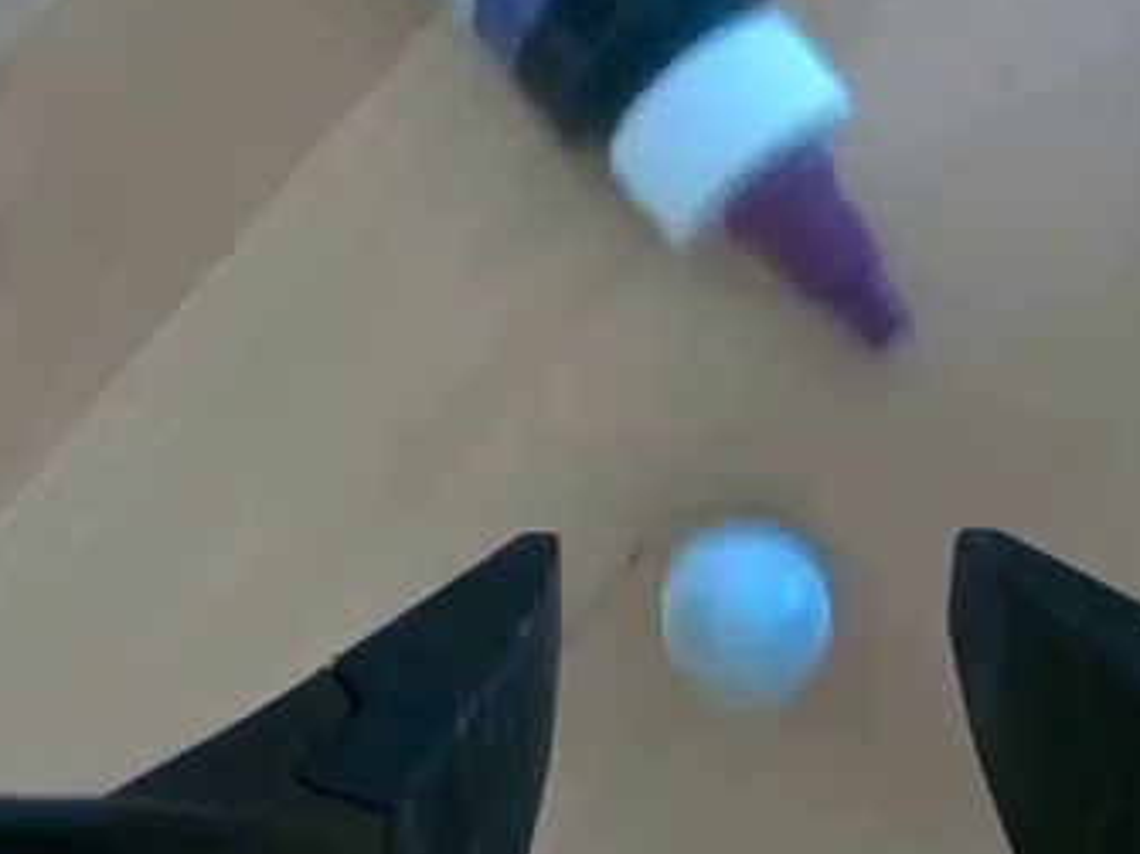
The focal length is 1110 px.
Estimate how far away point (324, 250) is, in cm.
15.9
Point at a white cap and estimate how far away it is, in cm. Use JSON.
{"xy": [746, 100], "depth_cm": 12.4}
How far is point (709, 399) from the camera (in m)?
0.151
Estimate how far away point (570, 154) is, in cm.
15.6
